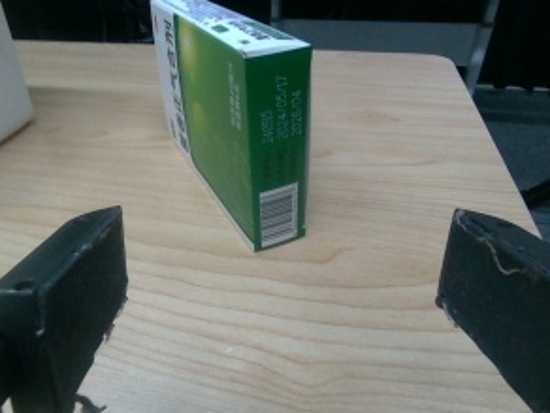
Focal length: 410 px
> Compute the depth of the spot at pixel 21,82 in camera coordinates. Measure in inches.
11.4
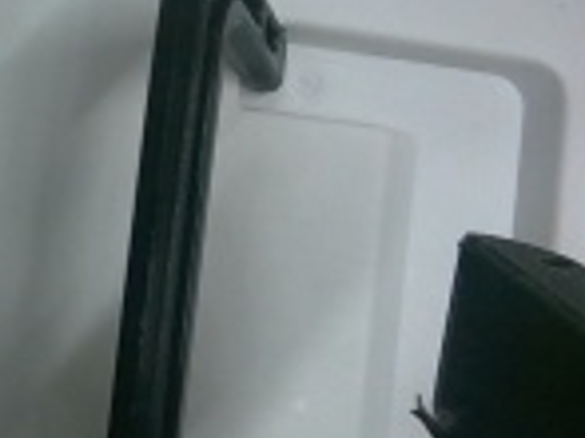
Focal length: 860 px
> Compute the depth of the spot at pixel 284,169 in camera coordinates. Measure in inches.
6.5
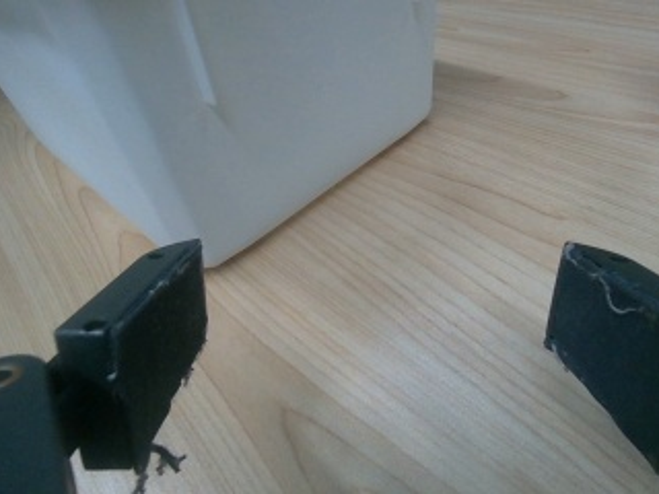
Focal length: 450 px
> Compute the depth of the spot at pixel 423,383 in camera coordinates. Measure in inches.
5.3
